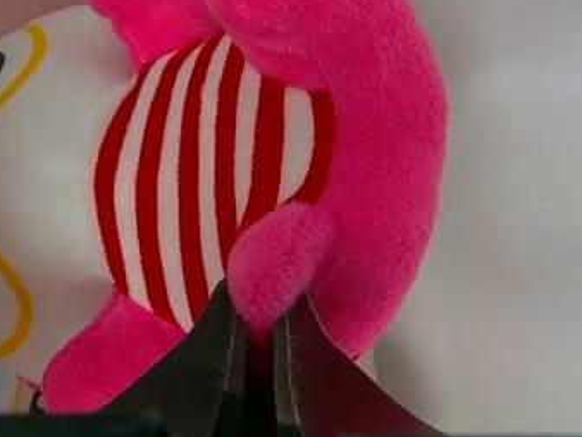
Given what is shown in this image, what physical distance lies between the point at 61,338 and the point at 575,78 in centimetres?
15.6

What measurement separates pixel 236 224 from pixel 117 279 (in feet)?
0.14

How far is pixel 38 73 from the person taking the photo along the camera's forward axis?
0.603 ft

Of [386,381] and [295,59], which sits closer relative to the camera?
[295,59]

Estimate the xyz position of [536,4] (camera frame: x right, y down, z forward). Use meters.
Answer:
(0.065, -0.057, 0.180)

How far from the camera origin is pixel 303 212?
0.13m

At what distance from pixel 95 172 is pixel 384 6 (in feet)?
0.28

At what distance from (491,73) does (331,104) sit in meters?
0.08

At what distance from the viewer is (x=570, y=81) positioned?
0.602 feet

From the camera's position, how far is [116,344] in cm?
16.8

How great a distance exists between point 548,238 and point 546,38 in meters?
0.06

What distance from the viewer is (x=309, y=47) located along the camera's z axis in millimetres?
131

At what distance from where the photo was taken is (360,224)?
133mm

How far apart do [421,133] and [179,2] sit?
83mm

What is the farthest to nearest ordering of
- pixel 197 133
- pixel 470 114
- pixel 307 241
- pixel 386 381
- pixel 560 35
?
pixel 386 381, pixel 470 114, pixel 560 35, pixel 197 133, pixel 307 241

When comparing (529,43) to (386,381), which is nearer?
(529,43)

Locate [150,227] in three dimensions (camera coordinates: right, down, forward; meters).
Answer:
(-0.035, 0.002, 0.164)

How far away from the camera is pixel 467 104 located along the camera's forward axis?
205mm

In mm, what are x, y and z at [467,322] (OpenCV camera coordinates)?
(62, 37, 240)

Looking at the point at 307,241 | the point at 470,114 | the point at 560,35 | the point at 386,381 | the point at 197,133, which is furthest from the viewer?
the point at 386,381

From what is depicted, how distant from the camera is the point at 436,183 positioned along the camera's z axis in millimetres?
139

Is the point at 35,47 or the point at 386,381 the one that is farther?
the point at 386,381

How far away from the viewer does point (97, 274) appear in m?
0.17
